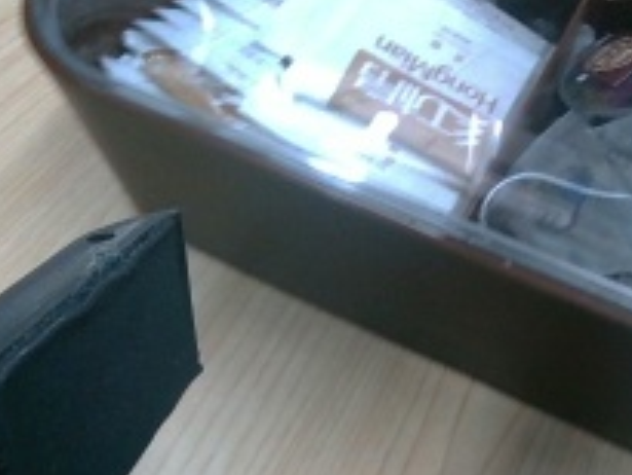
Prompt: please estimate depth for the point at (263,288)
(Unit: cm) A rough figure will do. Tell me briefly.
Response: Measured from the camera, the point at (263,288) is 20 cm away.

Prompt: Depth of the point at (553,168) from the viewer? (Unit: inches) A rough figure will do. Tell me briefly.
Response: Relative to the camera, the point at (553,168) sits at a depth of 6 in.

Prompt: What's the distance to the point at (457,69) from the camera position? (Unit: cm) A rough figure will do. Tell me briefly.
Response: The camera is separated from the point at (457,69) by 18 cm.

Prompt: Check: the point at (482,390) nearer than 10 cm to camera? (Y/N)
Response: N

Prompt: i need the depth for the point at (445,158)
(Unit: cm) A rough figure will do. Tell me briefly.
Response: The estimated depth of the point at (445,158) from the camera is 17 cm.

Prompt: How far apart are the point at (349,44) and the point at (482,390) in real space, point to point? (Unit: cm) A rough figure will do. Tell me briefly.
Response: The point at (349,44) and the point at (482,390) sit about 10 cm from each other.

